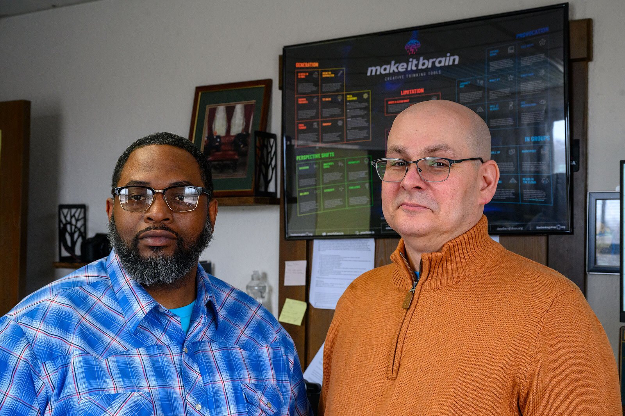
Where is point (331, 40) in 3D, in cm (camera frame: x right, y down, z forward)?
(8, -76, 249)

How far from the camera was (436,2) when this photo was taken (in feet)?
7.68

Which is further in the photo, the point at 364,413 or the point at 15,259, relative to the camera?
the point at 15,259

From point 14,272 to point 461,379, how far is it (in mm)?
2612

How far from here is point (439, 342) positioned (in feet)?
3.69

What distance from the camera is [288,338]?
1552 mm

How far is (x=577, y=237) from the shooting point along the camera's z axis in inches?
79.6

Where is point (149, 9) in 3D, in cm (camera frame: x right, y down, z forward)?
(-89, -109, 300)

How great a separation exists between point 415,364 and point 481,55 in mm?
1462

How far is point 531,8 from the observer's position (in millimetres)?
2105

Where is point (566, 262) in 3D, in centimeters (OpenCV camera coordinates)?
(94, 20, 204)

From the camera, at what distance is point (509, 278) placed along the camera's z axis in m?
1.13

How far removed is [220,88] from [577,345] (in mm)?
2183

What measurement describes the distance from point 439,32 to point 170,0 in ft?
4.94

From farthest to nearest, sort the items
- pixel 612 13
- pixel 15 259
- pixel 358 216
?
1. pixel 15 259
2. pixel 358 216
3. pixel 612 13

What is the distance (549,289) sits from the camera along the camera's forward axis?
106cm

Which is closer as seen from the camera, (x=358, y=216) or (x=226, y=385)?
(x=226, y=385)

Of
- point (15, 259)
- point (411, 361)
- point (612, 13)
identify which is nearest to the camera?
point (411, 361)

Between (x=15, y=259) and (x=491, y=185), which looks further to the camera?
(x=15, y=259)

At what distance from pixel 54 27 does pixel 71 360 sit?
2734mm

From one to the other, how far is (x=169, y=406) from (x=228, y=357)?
20cm

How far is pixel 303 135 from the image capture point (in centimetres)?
252

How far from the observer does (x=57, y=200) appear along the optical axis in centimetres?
321
